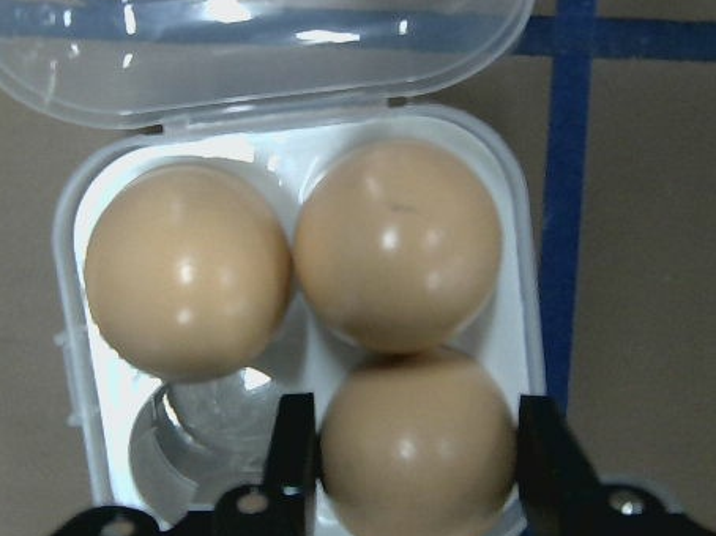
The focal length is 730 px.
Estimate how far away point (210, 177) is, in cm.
14.8
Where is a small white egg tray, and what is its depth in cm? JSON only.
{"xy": [283, 155], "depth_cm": 15.6}
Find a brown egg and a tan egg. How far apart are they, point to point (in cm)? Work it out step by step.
Brown egg: at (188, 264), depth ~ 13.4 cm
Tan egg: at (398, 234), depth ~ 13.2 cm
Difference in the image plane ~ 3.9 cm
Depth difference = 13.4 - 13.2 = 0.2 cm
Straight-line distance = sqrt(difference in the image plane**2 + depth difference**2) = sqrt(3.9**2 + 0.2**2) = 3.9 cm
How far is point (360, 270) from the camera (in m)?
0.133
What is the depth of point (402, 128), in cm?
15.5
